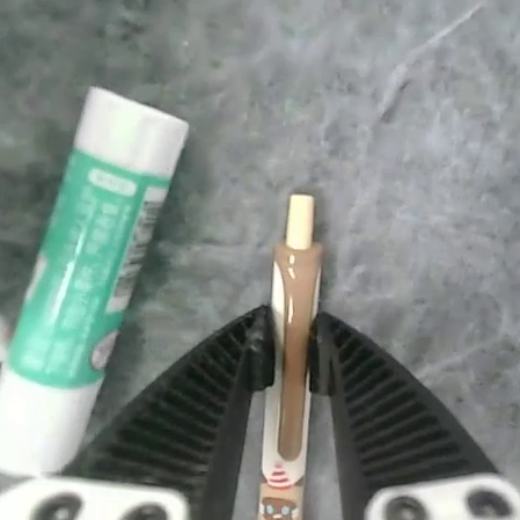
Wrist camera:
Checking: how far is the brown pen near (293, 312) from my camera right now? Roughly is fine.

12 cm from the camera.

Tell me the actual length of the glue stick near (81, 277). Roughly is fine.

About 8 cm.

